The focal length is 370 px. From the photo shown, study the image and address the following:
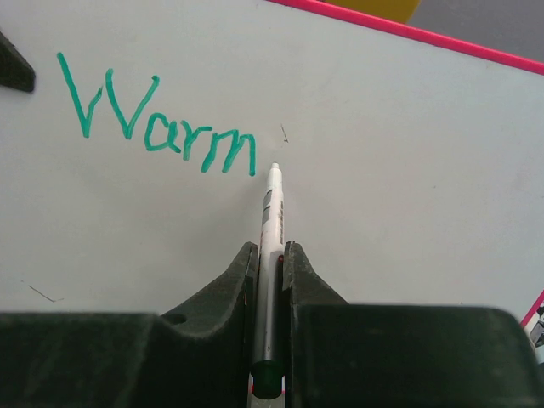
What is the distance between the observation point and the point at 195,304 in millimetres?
83

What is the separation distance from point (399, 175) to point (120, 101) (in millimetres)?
169

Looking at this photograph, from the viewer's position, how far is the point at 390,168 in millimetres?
226

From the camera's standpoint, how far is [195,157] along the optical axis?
8.61 inches

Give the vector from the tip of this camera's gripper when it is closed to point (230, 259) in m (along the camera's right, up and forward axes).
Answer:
(-0.028, -0.019, 0.103)

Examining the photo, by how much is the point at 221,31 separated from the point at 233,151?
0.064 metres

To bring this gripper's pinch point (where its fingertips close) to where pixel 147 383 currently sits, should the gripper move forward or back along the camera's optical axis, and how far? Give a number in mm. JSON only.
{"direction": "back", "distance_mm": 118}

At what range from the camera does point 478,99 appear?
0.208m

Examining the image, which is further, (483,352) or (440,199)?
(440,199)

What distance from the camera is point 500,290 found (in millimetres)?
274

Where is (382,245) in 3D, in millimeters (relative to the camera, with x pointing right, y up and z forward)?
(76, -29, 251)

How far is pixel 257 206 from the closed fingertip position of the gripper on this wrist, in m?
0.088

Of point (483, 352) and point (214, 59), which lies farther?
point (214, 59)

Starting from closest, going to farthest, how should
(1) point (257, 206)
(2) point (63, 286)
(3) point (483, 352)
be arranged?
(3) point (483, 352) < (1) point (257, 206) < (2) point (63, 286)

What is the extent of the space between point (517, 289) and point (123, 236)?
0.958ft

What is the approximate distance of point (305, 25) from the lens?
0.188m

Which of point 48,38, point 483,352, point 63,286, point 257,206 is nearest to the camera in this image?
point 483,352

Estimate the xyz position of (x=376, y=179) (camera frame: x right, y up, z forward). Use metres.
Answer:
(0.066, 0.015, 0.230)

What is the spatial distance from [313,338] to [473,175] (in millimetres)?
237

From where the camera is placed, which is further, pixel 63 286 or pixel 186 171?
pixel 63 286

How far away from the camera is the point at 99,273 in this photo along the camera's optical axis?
252 millimetres

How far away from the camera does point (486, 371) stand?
3.0 cm

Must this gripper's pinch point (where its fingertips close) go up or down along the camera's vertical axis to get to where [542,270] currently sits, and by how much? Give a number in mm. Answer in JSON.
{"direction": "down", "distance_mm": 32}

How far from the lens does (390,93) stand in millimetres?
206

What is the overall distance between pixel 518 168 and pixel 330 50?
0.146 metres

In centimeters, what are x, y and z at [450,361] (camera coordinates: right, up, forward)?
(1.5, -1.3, 3.0)
